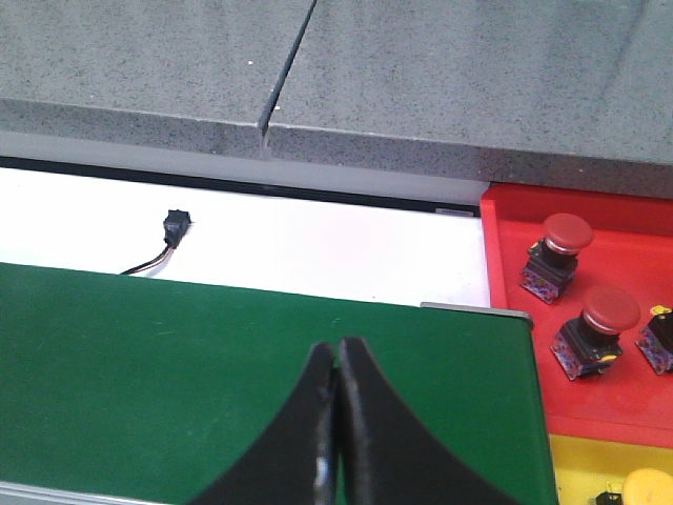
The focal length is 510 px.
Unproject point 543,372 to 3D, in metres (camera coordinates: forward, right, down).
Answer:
(0.401, 0.157, 0.102)

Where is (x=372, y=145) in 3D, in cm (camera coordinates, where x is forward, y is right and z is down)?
(46.6, 3.0, -8.7)

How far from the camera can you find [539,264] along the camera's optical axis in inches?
16.90

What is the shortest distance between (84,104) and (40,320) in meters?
0.225

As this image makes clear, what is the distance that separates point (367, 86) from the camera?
512 mm

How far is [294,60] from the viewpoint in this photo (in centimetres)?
54.2

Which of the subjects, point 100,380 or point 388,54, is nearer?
point 100,380

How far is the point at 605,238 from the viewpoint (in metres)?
0.499

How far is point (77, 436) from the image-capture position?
29.6 cm

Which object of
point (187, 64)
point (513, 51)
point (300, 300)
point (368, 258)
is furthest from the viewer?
point (513, 51)

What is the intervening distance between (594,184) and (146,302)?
0.387m

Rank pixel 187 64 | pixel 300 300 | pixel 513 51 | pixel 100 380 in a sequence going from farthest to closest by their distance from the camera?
pixel 513 51
pixel 187 64
pixel 300 300
pixel 100 380

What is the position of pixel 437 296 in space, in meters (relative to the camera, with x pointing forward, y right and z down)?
(0.454, 0.086, 0.048)

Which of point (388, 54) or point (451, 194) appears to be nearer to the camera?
point (451, 194)

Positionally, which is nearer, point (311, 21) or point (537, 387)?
point (537, 387)

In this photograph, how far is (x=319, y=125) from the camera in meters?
0.465

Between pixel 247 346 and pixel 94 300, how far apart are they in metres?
0.115

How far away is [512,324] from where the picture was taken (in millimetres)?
352

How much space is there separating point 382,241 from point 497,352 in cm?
18.7

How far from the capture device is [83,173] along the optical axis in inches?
21.80

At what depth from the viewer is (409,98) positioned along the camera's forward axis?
499 millimetres

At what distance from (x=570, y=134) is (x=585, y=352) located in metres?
0.200

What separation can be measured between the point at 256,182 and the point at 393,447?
48.7 centimetres
